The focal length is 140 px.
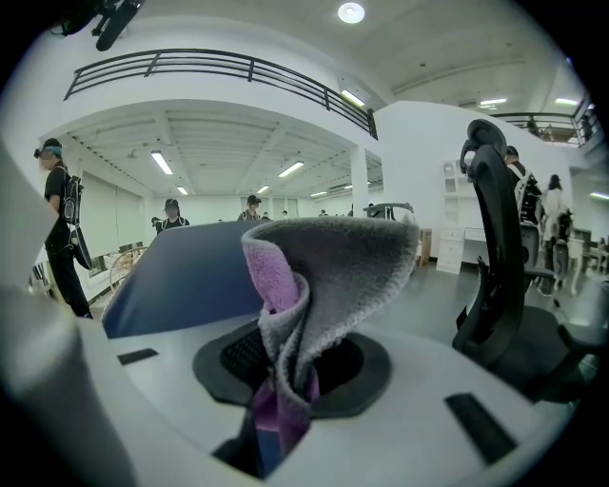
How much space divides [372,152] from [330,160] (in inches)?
44.33

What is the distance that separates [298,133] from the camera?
2.098 meters

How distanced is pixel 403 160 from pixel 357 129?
1013 millimetres

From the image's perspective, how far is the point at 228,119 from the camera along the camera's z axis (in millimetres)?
1516

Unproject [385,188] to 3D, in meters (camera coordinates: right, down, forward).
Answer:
(1.691, -1.058, 2.473)

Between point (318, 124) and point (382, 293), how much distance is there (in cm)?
227.5

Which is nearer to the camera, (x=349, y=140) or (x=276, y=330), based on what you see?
(x=276, y=330)

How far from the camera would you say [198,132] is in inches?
63.89

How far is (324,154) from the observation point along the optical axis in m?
2.923

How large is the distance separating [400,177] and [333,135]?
144.1 centimetres

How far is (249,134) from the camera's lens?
1988 millimetres

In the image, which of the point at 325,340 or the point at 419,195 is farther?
the point at 419,195

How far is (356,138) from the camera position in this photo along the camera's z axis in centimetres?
203.7

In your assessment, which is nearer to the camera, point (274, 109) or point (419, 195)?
point (274, 109)

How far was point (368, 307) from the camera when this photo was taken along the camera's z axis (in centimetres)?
6.3

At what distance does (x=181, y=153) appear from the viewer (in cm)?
202.9

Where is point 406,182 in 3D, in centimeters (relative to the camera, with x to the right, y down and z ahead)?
(191.1, -108.2, 210.2)
